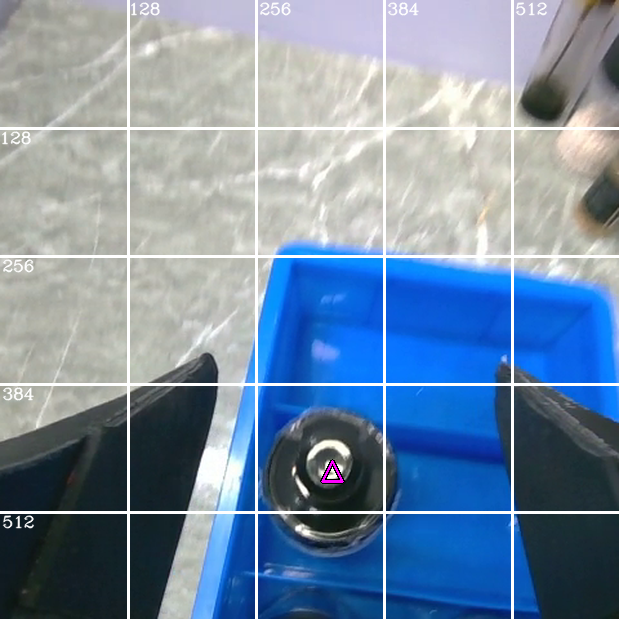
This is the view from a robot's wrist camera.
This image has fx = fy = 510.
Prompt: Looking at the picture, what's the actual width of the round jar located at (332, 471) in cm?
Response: ~5.6 cm.

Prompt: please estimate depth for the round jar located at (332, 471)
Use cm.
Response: ~20.5 cm.

